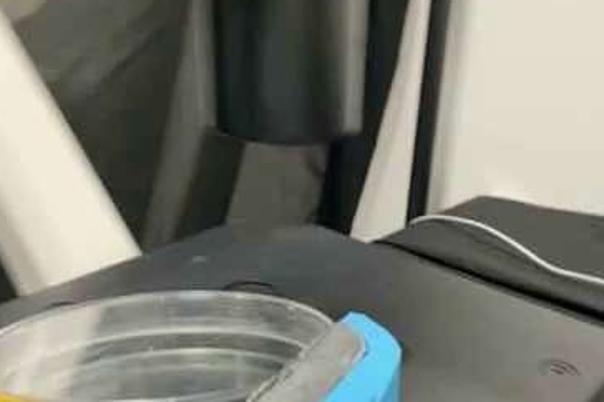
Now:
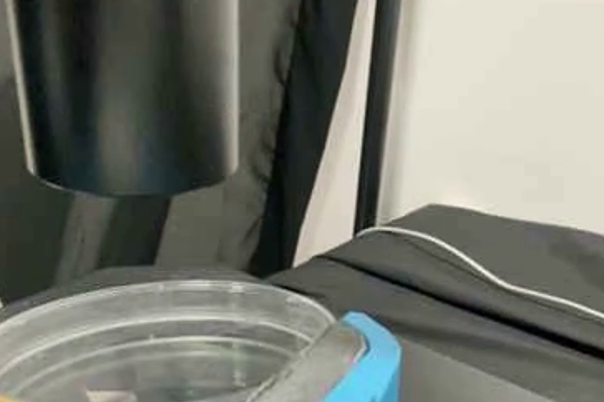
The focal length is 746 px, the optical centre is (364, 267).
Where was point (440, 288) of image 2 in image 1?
[491, 271]
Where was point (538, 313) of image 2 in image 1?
[585, 294]
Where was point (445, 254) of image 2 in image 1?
[495, 241]
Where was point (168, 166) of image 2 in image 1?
[307, 120]
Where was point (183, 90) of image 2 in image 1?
[320, 63]
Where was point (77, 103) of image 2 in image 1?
[246, 73]
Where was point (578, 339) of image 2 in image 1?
out of view
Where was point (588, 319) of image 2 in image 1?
out of view
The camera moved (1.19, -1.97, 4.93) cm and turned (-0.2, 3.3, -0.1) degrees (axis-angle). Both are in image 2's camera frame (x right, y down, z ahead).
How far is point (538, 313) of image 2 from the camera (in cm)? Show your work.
In image 1: (585, 294)
Lens distortion: small
Without the rotation = (585, 294) rotated by (0.2, -3.3, 0.1) degrees = (539, 291)
Disparity in y = 291 − 313 = -22 px
Pixels from centre = 291 − 267 = 24 px
Depth = (focal length × move down − pixels from centre × move ahead) / disparity = (746 × (-1.97) − 24 × 4.93) / (-22) = (-1469.62 − 118.32) / (-22) = -1587.94 / (-22) = 72.2 cm
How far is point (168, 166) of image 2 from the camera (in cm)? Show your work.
In image 1: (307, 120)
Lens distortion: small
Without the rotation = (307, 120) rotated by (0.2, -3.3, 0.1) degrees = (264, 116)
Disparity in x = 264 − 168 = 96 px
Pixels from centre = 264 − 364 = -100 px
Depth = (focal length × move right − pixels from centre × move ahead) / disparity = (746 × 1.19 − (-100) × 4.93) / 96 = (887.74 − (-493)) / 96 = 1380.74 / 96 = 14.4 cm
